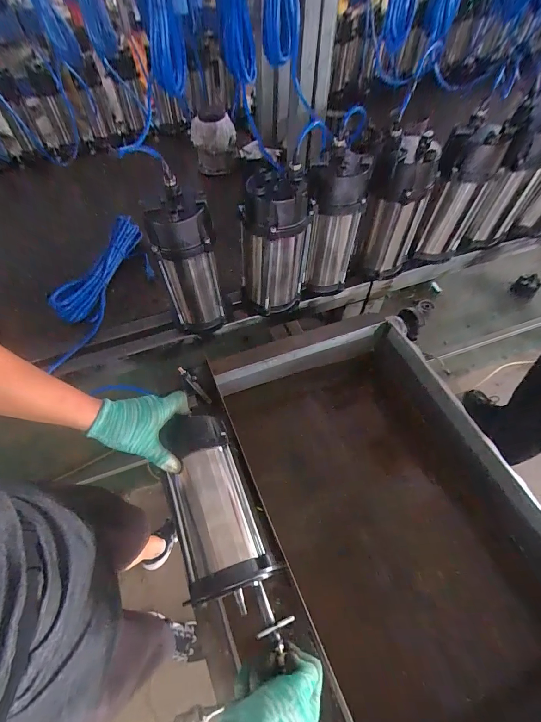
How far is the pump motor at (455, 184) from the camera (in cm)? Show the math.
Edge pixels: (489, 122), (416, 262)
Physical span ≈ 35.9 cm
Span in pixels = √((489 − 416)² + (262 − 122)²) = 158 px
Focal length ≈ 320 px
Distance = focal length × physical span / span in pixels = 320 × 35.9 / 158 = 72.7 cm
